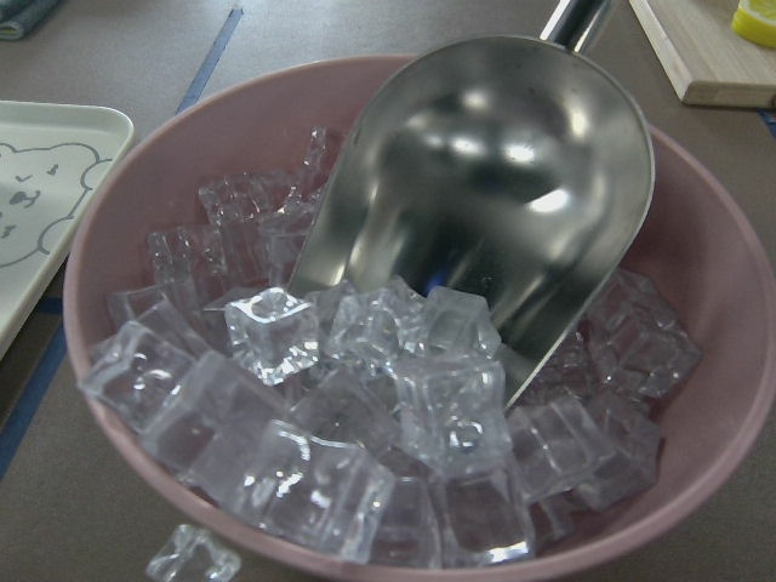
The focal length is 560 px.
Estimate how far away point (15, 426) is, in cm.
22.5
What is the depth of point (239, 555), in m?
0.194
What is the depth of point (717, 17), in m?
0.449
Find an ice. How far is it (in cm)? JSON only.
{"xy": [192, 557], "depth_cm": 19.4}
